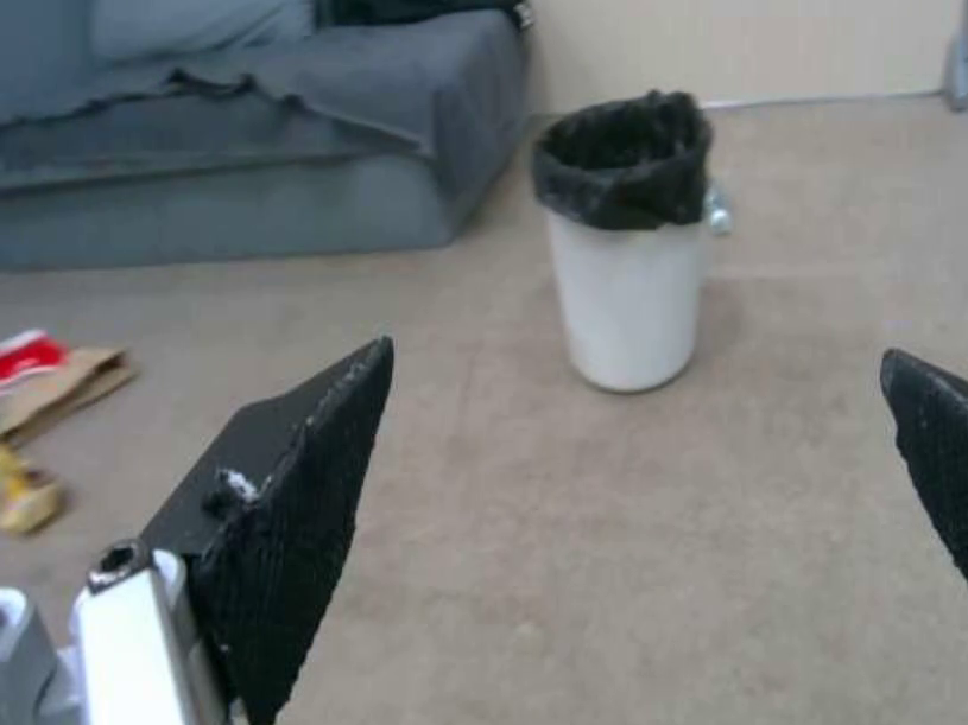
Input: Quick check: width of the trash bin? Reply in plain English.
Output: Around 20.7 cm across.
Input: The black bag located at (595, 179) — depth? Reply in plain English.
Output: Estimated at 69.2 cm.
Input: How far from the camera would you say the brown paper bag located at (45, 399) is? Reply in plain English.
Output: 96.7 cm or so.
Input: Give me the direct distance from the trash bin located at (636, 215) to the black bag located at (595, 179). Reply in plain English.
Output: Best guess: 5.8 cm.
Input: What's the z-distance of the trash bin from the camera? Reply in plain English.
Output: Looks like 70.3 cm.
